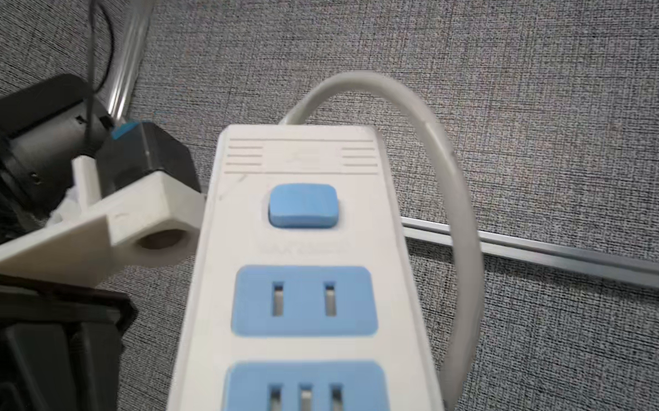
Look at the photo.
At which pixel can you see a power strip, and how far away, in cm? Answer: (305,330), 8.6 cm
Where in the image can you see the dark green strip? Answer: I don't see a dark green strip.
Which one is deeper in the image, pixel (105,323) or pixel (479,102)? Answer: Pixel (479,102)
